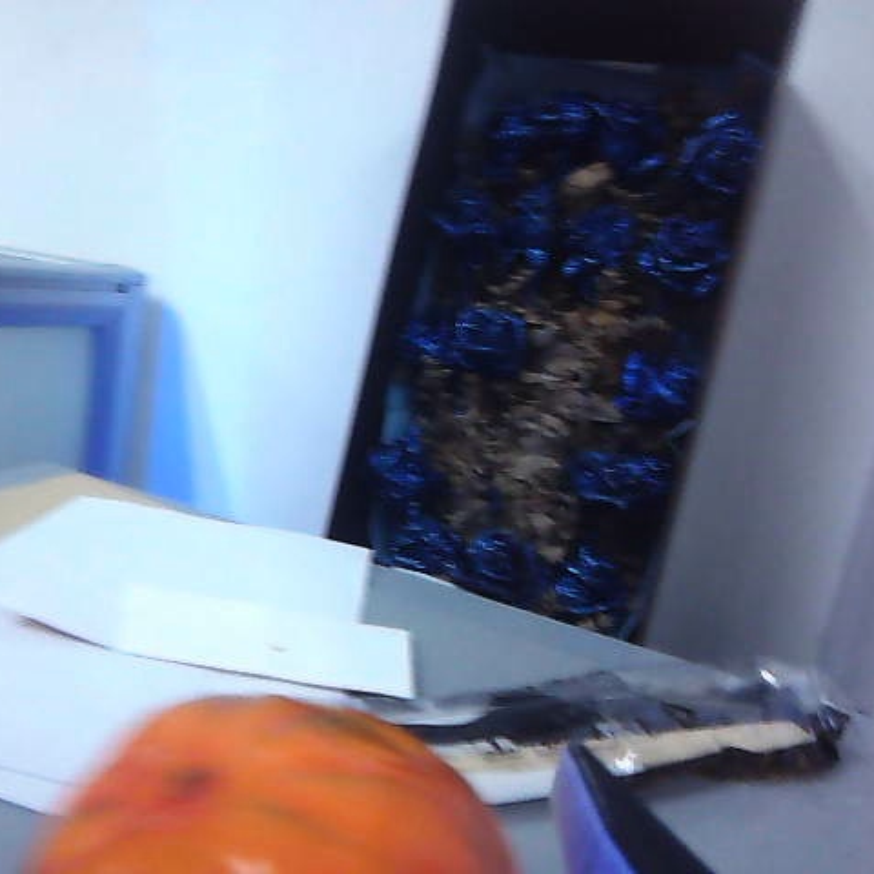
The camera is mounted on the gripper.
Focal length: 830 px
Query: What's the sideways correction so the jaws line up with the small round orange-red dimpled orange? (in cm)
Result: Close to 0.4 cm left.
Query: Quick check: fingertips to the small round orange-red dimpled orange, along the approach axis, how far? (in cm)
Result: 1.0 cm forward.
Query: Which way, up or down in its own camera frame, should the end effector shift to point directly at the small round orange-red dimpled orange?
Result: Should be down.
